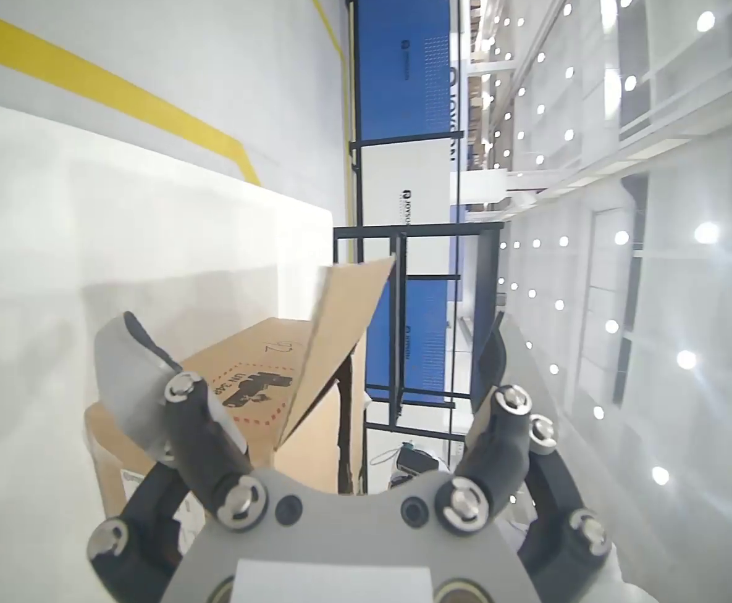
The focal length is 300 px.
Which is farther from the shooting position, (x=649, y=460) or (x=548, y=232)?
(x=548, y=232)

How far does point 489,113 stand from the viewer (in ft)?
17.380

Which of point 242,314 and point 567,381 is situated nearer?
point 242,314

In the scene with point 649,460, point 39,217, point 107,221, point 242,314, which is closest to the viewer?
point 39,217

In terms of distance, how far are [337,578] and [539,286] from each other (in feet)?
23.650

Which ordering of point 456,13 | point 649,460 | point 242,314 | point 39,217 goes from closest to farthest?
point 39,217 < point 242,314 < point 456,13 < point 649,460

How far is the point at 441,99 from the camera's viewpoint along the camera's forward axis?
285.8cm

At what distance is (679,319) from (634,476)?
2.275m

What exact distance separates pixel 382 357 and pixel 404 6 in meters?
3.547

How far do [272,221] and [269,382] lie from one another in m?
0.294

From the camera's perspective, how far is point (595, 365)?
508.0 centimetres

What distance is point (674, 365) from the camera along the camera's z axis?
3.752 meters

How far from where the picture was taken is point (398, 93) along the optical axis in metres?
2.888

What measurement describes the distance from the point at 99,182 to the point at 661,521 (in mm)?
5895

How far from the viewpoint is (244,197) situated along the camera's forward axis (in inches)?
15.49

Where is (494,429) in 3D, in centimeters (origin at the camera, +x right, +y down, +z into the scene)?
(3.2, 3.2, 7.4)

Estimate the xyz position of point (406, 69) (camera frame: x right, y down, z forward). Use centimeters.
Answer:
(39.5, -226.7, 282.5)

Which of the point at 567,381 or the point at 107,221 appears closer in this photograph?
the point at 107,221

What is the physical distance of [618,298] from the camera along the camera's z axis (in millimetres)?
4738

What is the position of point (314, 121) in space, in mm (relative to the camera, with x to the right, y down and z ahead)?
(-378, -1328, 2143)

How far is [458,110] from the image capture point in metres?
2.855

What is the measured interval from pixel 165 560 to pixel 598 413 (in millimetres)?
6466

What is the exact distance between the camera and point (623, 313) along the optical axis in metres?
4.663
